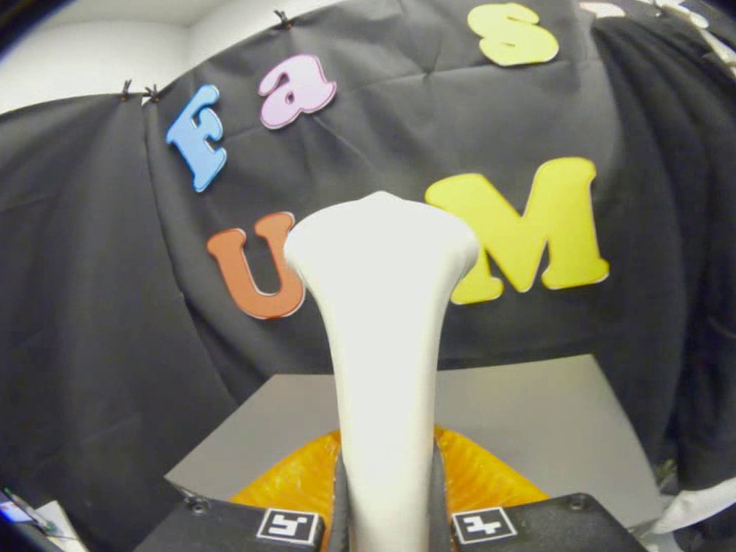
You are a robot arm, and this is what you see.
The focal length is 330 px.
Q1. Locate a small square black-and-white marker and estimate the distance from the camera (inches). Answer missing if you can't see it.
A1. (289, 525), 2.2 inches

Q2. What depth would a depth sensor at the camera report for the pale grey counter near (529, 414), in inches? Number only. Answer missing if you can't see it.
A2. 11.8

